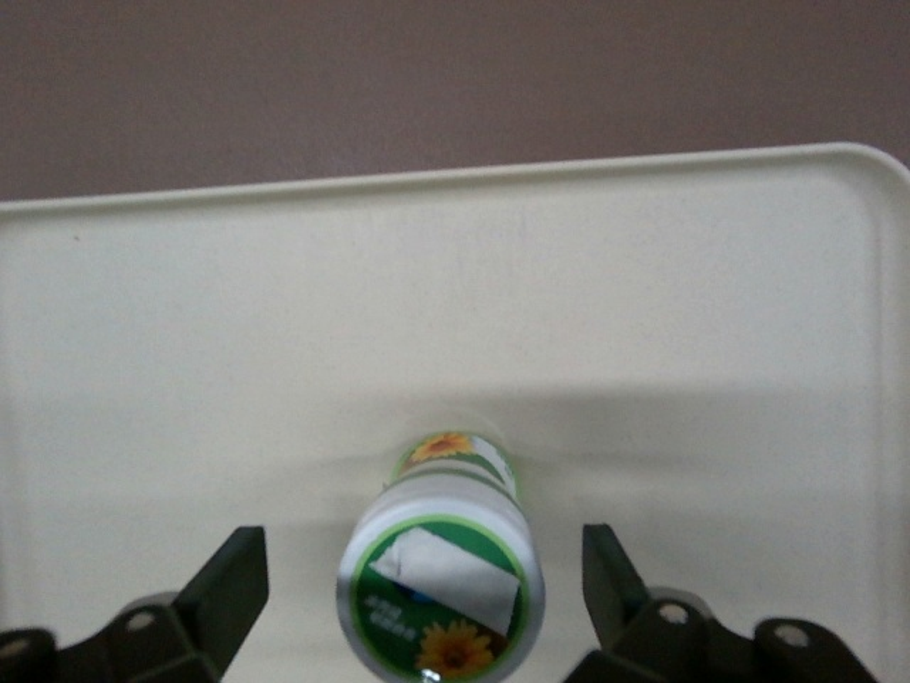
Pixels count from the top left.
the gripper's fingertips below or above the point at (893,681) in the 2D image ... Above
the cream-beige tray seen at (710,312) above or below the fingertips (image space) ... Above
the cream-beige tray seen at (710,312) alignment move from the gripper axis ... Right 4 in, up 2 in
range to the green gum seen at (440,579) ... 6 in
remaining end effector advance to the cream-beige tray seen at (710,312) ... 3 in
